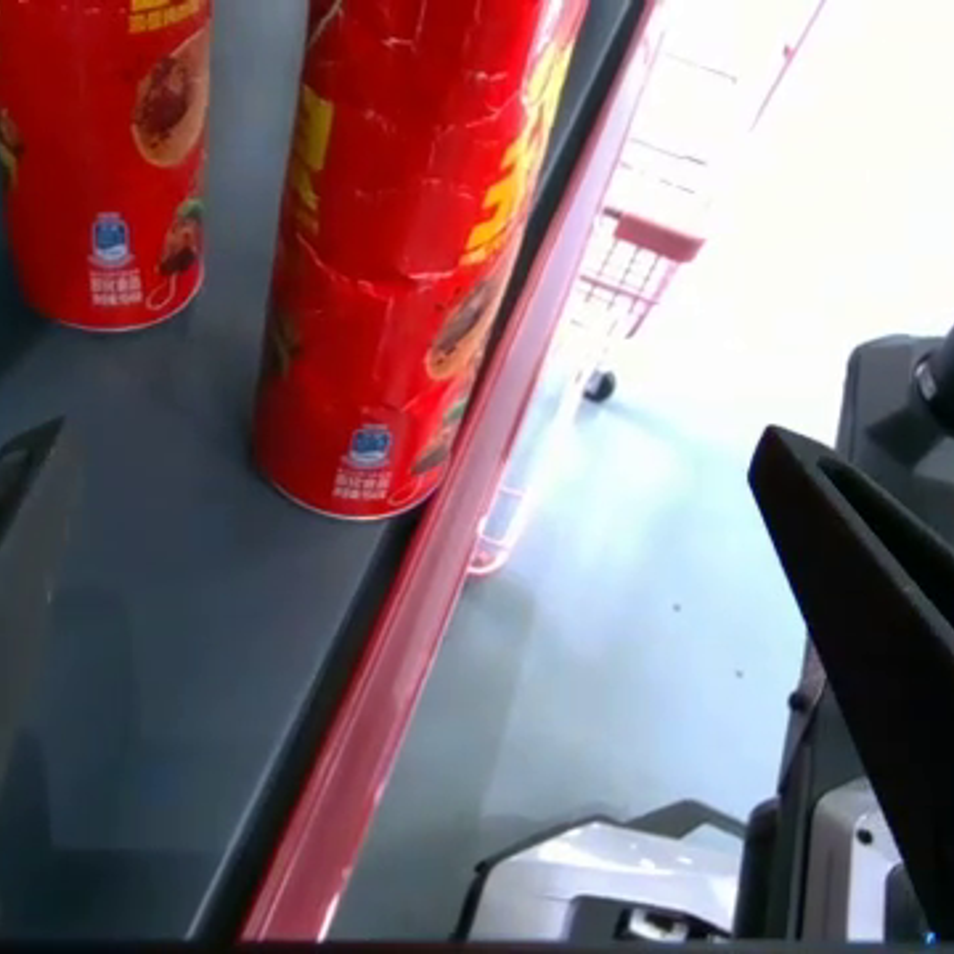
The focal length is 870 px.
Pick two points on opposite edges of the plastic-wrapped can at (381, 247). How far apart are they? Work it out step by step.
Actual size ≈ 5.6 cm
Endpoints: (278, 233), (509, 266)
Size in pixels = √((509 - 278)² + (266 - 233)²) = 233 px
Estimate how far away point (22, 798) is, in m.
0.214
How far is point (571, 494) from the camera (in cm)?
148.5
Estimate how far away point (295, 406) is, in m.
0.243
